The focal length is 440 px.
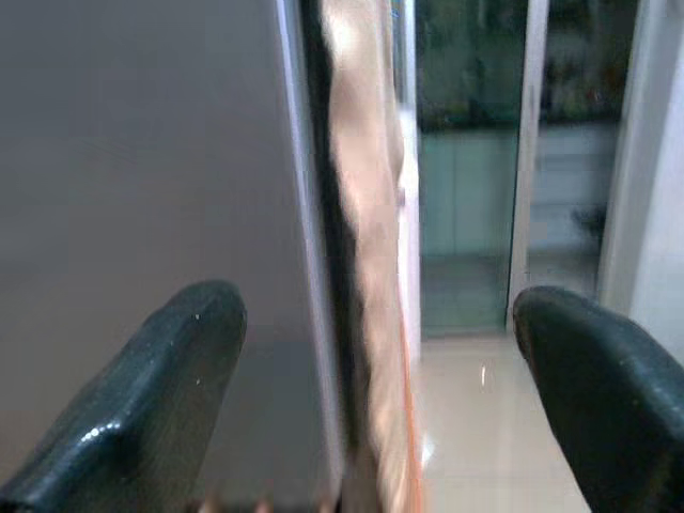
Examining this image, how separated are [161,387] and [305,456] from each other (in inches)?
10.71

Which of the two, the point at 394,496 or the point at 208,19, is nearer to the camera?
the point at 208,19

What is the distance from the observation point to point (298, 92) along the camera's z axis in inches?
8.53

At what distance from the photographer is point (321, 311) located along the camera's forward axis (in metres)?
0.262

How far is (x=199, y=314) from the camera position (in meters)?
0.077

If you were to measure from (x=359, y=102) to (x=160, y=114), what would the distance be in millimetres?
103

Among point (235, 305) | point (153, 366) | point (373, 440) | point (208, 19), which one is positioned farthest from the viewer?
point (373, 440)

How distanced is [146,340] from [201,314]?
1.1cm

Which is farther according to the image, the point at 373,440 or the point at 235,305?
the point at 373,440

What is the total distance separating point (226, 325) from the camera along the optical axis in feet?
0.290

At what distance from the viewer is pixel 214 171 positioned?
235 mm

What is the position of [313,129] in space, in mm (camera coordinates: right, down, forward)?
(-16, -64, 225)

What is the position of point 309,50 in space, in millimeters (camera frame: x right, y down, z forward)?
(-17, -99, 211)

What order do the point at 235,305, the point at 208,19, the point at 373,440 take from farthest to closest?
the point at 373,440 → the point at 208,19 → the point at 235,305

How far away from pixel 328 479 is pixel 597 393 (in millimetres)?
281

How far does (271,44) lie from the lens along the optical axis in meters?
0.208

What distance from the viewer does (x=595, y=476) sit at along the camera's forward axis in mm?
71

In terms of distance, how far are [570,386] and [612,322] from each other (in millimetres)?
14

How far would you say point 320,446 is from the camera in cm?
30.0

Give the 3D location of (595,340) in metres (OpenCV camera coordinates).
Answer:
(0.041, 0.014, 0.071)

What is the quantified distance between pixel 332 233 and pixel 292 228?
0.024m

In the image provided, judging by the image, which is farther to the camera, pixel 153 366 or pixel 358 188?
pixel 358 188

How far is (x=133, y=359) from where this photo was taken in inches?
2.58
